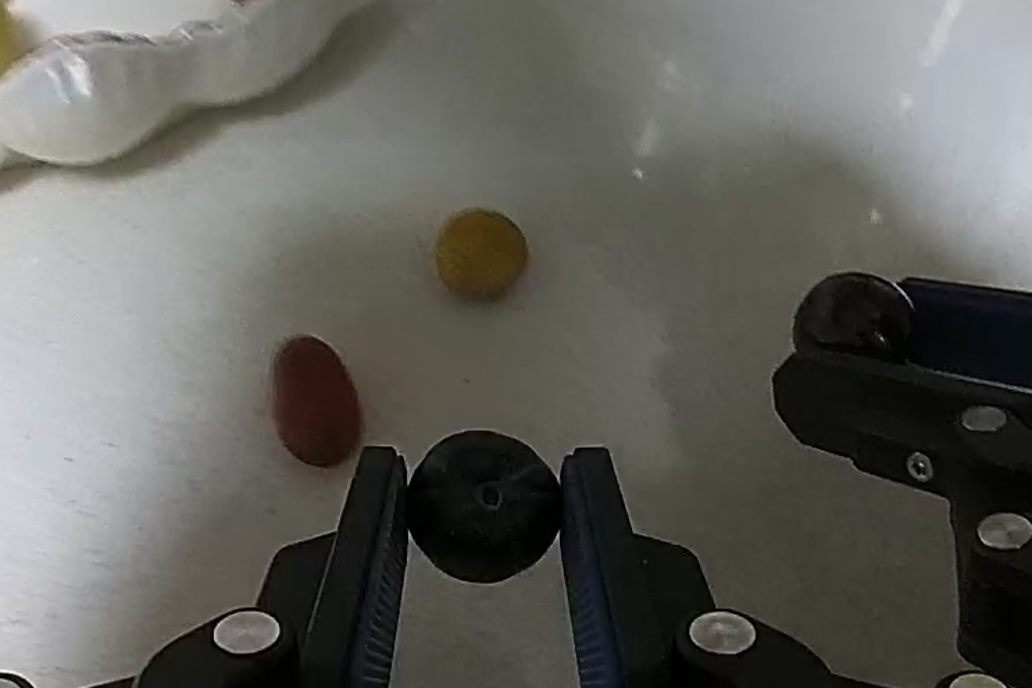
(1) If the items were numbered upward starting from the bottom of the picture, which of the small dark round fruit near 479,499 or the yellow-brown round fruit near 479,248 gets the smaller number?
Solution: the small dark round fruit
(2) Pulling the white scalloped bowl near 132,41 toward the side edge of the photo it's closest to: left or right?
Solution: left
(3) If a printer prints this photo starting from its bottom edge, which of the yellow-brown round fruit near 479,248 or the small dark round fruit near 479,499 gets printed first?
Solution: the small dark round fruit
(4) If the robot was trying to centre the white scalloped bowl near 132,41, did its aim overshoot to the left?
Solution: no
